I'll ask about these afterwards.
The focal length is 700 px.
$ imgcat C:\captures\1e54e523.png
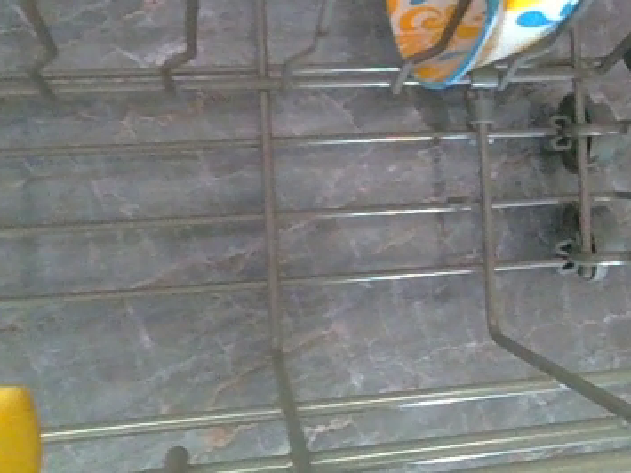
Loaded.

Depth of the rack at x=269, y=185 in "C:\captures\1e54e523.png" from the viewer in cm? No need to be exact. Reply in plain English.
I'd say 30 cm.

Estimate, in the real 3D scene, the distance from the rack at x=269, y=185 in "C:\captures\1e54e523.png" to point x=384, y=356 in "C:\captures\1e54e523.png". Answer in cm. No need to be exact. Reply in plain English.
About 9 cm apart.

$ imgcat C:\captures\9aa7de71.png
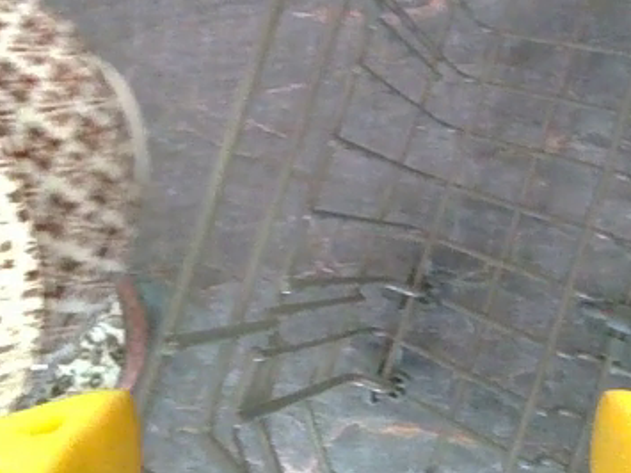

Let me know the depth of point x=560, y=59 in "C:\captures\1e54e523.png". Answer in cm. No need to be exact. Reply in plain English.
Point x=560, y=59 in "C:\captures\1e54e523.png" sits about 30 cm away.

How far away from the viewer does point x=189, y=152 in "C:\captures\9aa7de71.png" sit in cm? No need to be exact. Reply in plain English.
Point x=189, y=152 in "C:\captures\9aa7de71.png" sits about 48 cm away.

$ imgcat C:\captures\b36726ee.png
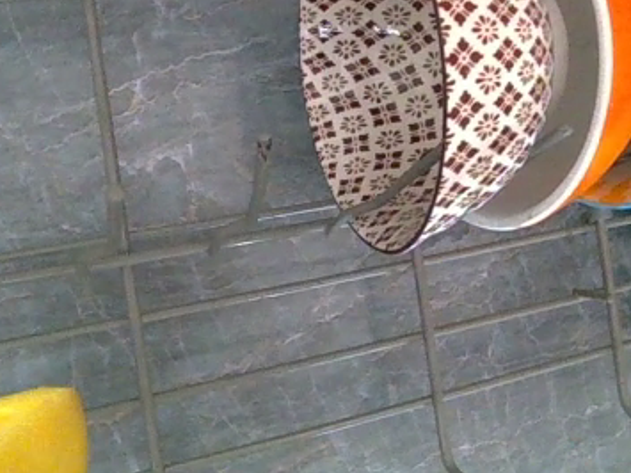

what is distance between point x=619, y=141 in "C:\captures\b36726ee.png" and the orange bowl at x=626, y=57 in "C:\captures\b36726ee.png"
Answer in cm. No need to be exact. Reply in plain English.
Looks like 3 cm.

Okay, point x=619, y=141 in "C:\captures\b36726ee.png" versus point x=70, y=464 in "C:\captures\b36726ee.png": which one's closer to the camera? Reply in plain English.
Pretty sure it's point x=70, y=464 in "C:\captures\b36726ee.png".

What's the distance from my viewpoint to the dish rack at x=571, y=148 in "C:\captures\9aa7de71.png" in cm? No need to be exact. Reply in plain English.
Estimated at 38 cm.

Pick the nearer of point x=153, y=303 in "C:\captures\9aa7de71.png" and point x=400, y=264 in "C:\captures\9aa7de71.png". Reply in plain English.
Looks like point x=400, y=264 in "C:\captures\9aa7de71.png".

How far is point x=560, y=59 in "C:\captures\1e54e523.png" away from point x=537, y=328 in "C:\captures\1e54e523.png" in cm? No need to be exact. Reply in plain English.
Looks like 12 cm.

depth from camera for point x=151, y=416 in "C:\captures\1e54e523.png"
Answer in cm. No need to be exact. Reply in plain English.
Somewhere near 31 cm.

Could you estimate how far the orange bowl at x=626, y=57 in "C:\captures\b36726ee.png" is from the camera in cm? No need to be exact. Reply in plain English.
Depth: 19 cm.

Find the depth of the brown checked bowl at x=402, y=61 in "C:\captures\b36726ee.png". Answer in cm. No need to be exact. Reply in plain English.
About 26 cm from the camera.

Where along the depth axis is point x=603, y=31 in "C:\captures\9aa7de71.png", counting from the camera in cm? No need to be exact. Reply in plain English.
Its depth is about 37 cm.

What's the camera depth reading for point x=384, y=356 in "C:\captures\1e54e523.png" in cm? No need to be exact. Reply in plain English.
Approximately 32 cm.

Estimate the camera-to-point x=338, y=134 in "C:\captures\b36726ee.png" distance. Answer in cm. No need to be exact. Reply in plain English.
Approximately 27 cm.

